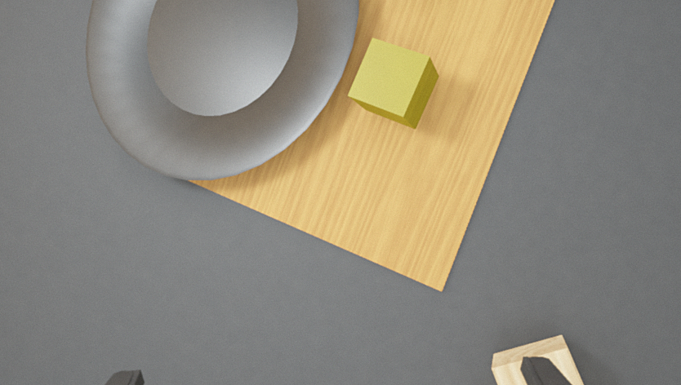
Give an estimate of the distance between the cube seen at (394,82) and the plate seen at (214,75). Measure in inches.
5.4
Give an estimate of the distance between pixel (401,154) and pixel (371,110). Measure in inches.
1.2
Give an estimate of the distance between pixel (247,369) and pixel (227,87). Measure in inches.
7.2
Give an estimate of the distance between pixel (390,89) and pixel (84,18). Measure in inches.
10.7
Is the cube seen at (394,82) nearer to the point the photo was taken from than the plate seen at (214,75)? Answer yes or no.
Yes
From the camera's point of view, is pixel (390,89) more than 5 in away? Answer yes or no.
Yes
